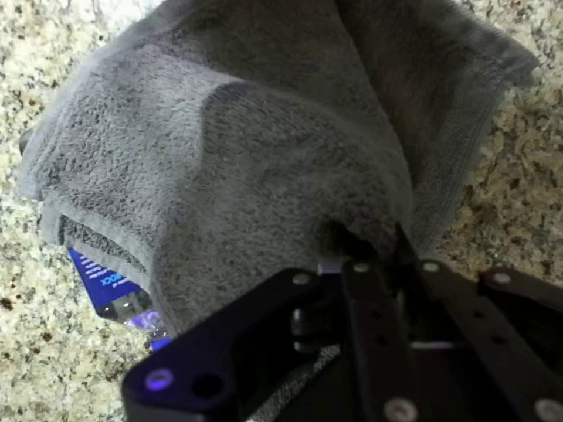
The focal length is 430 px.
Along the viewing direction, how far away is the spot at (x=494, y=155)?
A) 0.304 meters B) 0.088 meters C) 0.164 meters D) 0.048 meters
Answer: A
Pick the farther one: the spot at (x=239, y=300) or the spot at (x=481, y=178).
A) the spot at (x=481, y=178) B) the spot at (x=239, y=300)
Answer: A
Is the spot at (x=470, y=400) nearer than 0.047 meters to the camera or not?
A) No B) Yes
Answer: A
Does the gap between the lens and the spot at (x=475, y=301) exceed 0.06 meters?
A) Yes B) No
Answer: A
The spot at (x=1, y=36) is how far from the camera?
A) 0.552 meters B) 0.205 meters C) 0.337 meters
Answer: C
Is the spot at (x=553, y=299) in excess of 0.04 meters from the lens?
A) Yes B) No
Answer: A
